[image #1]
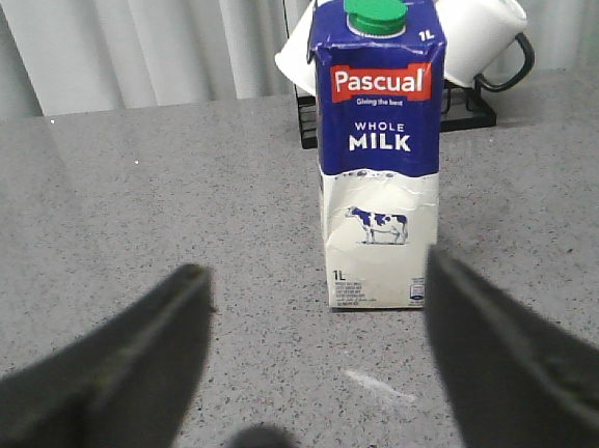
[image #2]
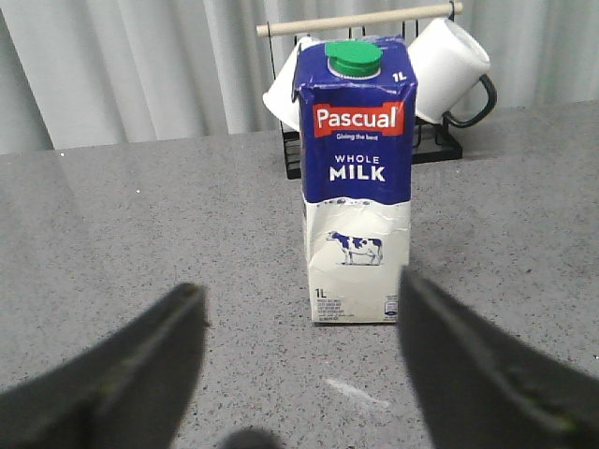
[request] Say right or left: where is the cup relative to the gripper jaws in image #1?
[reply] Right
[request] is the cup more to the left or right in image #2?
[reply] Right
